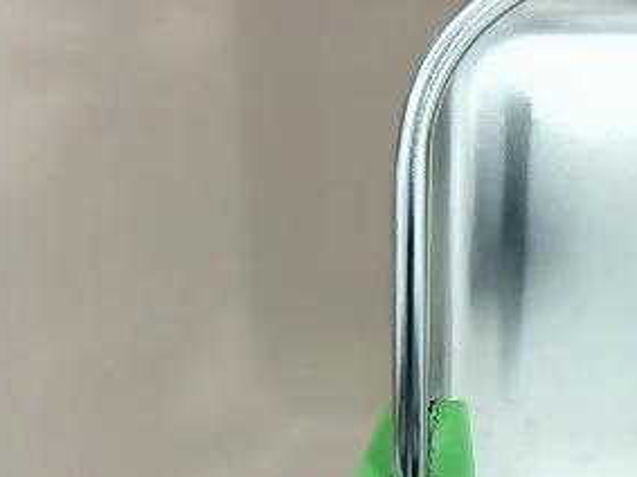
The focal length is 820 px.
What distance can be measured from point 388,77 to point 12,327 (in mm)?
205

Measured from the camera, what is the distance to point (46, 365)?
0.37 meters

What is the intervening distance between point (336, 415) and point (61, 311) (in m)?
0.14

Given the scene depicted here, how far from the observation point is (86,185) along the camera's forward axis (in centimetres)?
34.7

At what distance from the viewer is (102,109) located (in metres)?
0.34

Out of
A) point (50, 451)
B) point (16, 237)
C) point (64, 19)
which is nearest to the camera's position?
point (64, 19)

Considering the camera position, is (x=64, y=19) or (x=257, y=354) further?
(x=257, y=354)

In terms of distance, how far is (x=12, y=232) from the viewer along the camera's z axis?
35.1 cm

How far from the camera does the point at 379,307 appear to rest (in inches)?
14.20

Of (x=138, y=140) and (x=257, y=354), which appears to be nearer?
(x=138, y=140)

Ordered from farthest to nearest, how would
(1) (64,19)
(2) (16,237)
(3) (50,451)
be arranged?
(3) (50,451), (2) (16,237), (1) (64,19)

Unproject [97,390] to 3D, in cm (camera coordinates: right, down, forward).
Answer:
(-10.4, 7.1, 36.9)

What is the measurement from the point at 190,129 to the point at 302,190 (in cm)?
5.5

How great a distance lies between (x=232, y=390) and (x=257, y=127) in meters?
0.12

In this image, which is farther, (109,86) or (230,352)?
(230,352)

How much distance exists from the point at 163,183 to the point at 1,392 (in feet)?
0.43

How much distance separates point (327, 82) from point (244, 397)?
0.482ft

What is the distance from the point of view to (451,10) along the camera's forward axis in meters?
0.33

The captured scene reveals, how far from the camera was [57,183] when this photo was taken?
34.7 cm

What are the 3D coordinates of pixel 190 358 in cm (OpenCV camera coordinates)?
(-5.9, 5.4, 36.6)

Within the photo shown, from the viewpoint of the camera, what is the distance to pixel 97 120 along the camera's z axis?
34.0 centimetres

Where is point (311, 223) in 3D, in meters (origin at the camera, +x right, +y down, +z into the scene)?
(-0.003, -0.006, 0.352)

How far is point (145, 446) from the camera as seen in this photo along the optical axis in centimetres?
37.6
